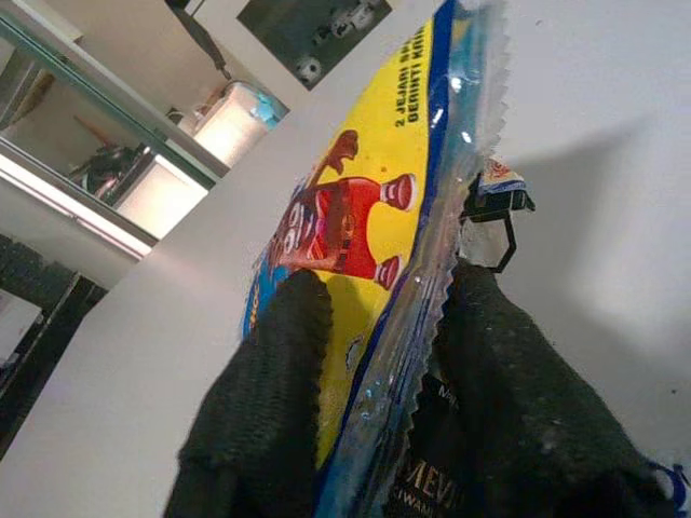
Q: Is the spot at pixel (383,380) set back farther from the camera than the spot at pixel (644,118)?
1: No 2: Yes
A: 1: No
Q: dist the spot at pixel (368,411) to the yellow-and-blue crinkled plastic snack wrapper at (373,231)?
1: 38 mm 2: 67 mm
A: 1: 38 mm
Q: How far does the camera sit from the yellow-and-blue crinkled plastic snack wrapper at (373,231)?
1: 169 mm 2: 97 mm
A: 2: 97 mm
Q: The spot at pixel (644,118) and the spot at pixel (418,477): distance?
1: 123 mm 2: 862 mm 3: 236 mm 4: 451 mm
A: 1: 123 mm
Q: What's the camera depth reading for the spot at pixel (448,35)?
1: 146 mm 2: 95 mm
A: 2: 95 mm
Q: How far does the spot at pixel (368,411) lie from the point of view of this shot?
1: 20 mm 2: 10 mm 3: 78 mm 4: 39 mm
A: 3: 78 mm
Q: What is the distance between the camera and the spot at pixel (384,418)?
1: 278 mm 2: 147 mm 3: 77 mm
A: 3: 77 mm
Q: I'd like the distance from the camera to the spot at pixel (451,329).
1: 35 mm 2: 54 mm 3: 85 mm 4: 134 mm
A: 3: 85 mm
